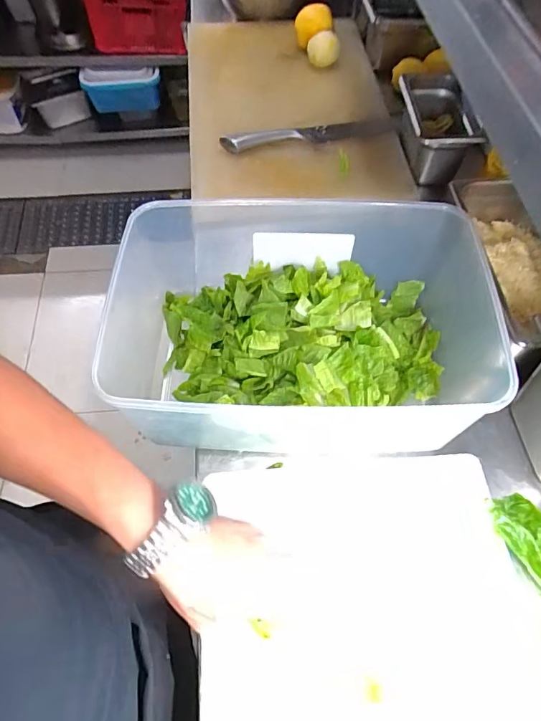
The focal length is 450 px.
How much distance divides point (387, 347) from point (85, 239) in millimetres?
1733

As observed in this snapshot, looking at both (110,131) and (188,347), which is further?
(110,131)

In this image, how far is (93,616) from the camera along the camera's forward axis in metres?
0.31

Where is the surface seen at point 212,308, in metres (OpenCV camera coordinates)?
(-0.075, -0.067, 0.588)

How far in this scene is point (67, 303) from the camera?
173.3cm

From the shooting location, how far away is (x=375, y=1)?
842 mm

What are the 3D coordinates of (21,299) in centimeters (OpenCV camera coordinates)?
(-95.8, -23.6, 175.3)

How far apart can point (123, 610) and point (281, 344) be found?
310 mm

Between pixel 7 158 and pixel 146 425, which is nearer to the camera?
pixel 146 425

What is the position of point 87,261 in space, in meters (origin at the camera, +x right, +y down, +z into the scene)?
(-0.720, -0.388, 1.787)

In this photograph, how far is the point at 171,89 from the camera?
183.9 centimetres

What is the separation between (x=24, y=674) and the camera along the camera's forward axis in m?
0.21

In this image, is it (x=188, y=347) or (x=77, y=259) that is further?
(x=77, y=259)

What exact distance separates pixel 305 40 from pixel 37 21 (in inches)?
57.84

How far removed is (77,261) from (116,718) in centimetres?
175.0

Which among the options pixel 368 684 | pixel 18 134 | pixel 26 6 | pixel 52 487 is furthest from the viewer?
pixel 18 134

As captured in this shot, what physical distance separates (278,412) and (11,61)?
2086 mm

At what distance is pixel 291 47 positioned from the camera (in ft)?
2.93

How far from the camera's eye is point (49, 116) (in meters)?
1.95

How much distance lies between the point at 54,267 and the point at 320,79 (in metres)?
1.32

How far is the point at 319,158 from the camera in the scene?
77.4 cm

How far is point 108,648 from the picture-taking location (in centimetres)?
30.8

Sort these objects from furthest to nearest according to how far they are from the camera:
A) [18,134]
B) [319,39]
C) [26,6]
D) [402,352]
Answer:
[18,134] → [26,6] → [319,39] → [402,352]
